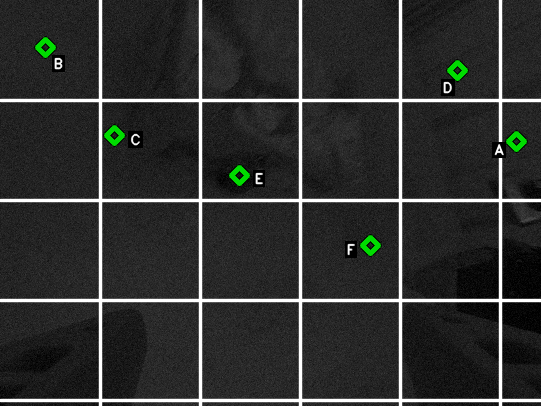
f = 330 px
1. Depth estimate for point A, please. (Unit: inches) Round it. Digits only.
25
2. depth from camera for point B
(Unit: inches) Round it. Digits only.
8
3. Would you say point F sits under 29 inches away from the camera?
yes
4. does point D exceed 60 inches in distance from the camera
no
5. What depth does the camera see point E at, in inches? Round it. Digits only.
10
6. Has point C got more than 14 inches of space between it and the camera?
no
